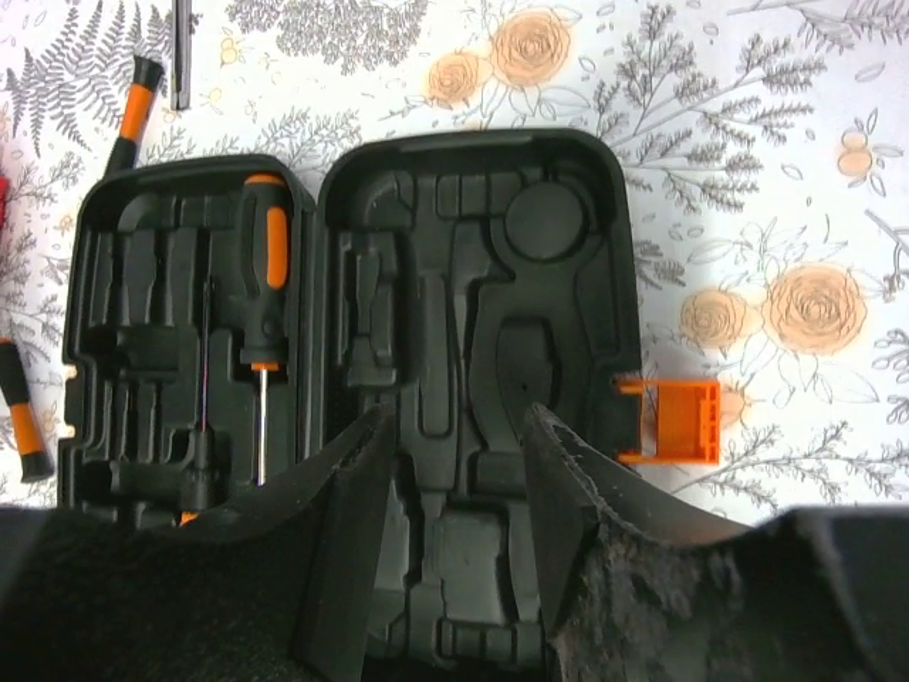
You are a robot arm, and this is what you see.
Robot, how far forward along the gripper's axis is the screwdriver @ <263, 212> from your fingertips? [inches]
5.7 in.
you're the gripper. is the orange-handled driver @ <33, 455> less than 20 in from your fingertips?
Yes.
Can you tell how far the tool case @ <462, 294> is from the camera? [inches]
10.2 in.
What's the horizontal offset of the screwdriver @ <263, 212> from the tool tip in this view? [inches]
3.8 in left.
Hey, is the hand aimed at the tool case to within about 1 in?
No.
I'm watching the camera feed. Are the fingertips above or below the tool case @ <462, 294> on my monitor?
Below.
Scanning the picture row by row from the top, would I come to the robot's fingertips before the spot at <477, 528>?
Yes.
